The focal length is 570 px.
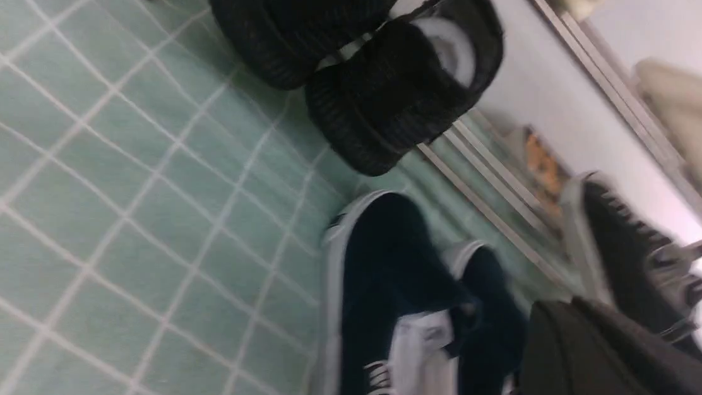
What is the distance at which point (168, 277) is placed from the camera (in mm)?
312

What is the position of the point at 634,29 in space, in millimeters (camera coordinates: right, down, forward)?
(291, -172, 593)

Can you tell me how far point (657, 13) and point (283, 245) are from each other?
17.99 inches

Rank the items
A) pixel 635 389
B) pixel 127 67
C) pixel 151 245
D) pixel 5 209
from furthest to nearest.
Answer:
pixel 127 67
pixel 151 245
pixel 5 209
pixel 635 389

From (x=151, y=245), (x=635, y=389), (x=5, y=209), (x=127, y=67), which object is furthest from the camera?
(x=127, y=67)

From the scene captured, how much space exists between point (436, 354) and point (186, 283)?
170 millimetres

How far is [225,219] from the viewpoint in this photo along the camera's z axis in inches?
13.99

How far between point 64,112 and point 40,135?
0.022m

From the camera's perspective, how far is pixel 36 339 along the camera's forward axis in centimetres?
25.7

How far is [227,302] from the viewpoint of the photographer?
0.330 metres

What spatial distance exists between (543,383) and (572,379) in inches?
0.49

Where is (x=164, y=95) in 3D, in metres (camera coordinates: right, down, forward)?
(-0.121, -0.066, 0.371)

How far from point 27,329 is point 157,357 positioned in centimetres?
6.2

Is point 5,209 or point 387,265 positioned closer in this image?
point 5,209

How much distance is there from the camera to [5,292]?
257mm

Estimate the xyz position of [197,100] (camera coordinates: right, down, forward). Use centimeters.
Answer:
(-10.4, -6.6, 38.9)

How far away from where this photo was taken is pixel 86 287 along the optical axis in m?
0.281

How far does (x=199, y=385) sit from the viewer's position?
29.5cm

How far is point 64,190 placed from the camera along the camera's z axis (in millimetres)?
294

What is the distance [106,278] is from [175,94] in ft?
0.464

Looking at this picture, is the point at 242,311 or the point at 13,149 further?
the point at 242,311

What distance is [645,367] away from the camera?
9.1 centimetres

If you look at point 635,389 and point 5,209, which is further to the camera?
point 5,209
